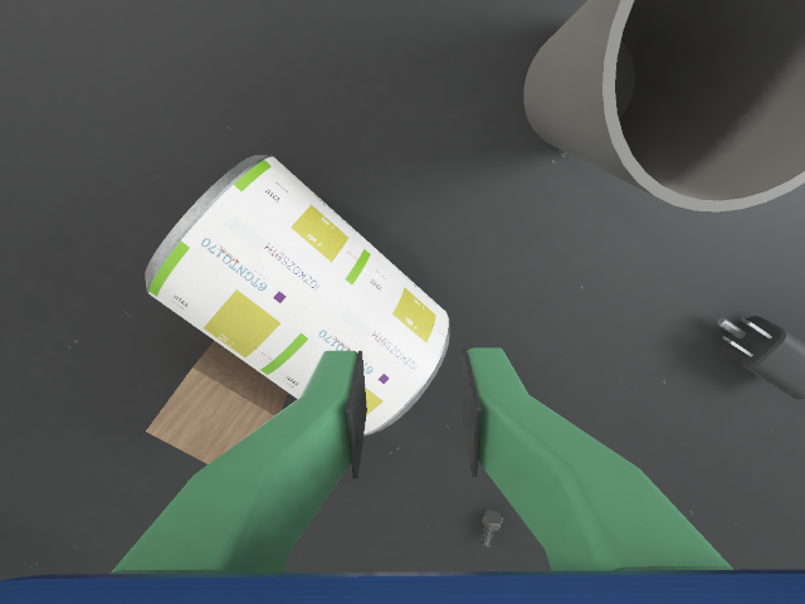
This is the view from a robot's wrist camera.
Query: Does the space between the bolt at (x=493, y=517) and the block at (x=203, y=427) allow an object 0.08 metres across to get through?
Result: yes
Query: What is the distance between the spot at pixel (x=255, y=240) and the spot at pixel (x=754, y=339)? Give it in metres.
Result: 0.26 metres
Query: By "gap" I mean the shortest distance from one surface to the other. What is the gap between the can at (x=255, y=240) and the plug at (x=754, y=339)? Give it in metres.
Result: 0.15 metres
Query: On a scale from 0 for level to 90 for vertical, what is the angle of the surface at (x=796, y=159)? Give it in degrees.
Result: 83°
